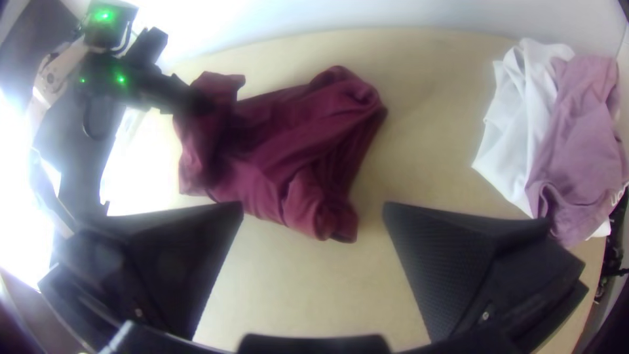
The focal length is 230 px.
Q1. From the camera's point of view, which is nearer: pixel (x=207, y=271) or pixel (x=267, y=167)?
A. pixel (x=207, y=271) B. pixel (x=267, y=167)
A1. A.

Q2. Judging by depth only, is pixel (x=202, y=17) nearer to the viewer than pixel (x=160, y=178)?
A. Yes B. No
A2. B.

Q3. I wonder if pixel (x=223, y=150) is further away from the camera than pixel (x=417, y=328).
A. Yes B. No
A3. A.

